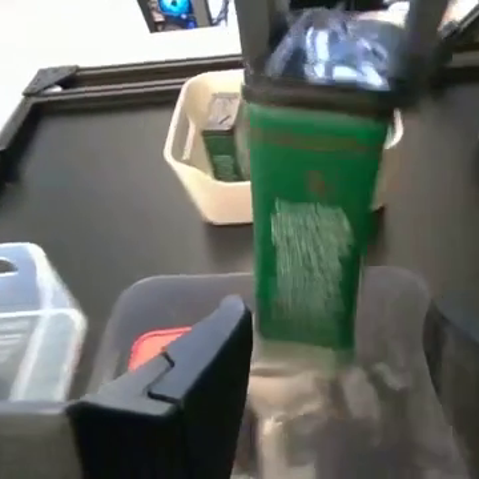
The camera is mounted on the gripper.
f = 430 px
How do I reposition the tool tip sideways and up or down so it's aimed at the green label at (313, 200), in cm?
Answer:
left 0.6 and up 3.2
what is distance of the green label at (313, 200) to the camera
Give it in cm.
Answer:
9.7
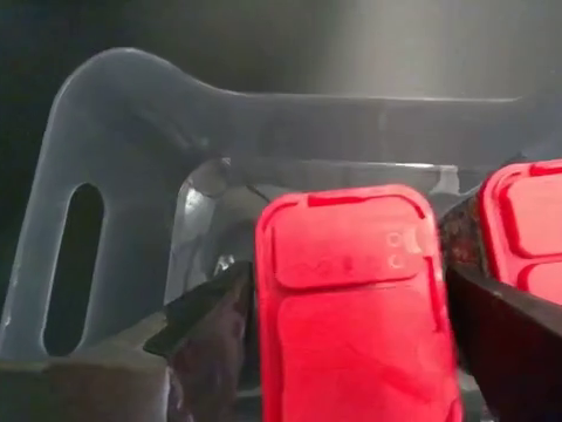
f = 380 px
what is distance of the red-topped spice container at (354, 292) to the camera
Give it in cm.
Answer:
9.1
